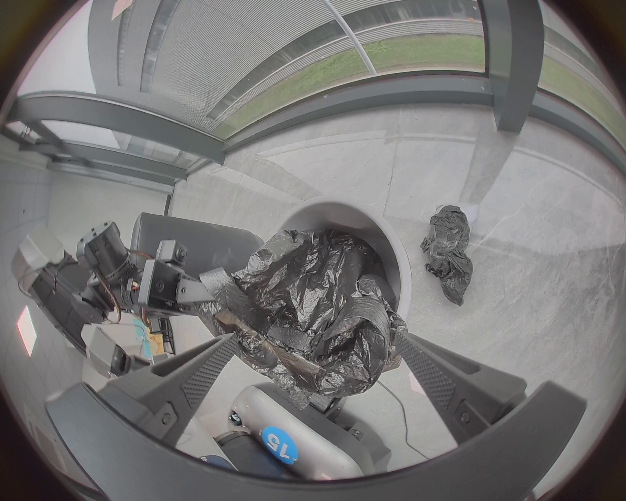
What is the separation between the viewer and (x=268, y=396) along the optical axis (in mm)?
314

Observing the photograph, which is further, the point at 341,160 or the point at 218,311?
the point at 341,160

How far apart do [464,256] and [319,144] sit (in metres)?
0.545

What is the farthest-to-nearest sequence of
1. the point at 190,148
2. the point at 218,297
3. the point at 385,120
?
the point at 190,148 → the point at 385,120 → the point at 218,297

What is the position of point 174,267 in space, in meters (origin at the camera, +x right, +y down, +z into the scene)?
(-0.172, 0.021, 0.174)

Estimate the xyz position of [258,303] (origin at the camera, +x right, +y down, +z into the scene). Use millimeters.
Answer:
(-64, 61, 187)

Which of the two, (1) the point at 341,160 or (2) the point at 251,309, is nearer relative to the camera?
(2) the point at 251,309

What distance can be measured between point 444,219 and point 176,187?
373.5 centimetres

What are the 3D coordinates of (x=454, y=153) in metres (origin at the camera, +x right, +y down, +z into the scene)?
(0.333, -0.228, 0.288)

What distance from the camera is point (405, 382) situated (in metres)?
0.322

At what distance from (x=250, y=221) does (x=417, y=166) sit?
682mm

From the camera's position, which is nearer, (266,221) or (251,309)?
(251,309)

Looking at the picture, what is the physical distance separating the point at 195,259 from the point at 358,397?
606mm

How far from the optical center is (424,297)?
0.328 metres

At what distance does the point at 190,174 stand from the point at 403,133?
239.0 centimetres

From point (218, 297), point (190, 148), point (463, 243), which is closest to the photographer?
point (218, 297)

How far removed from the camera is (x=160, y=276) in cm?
14.1

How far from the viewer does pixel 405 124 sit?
35.8 cm

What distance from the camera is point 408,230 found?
1.185ft

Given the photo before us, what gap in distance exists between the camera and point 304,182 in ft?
1.854

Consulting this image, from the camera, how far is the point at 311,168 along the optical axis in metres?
0.549

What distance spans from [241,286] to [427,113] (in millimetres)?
578

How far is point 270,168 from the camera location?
2.283ft
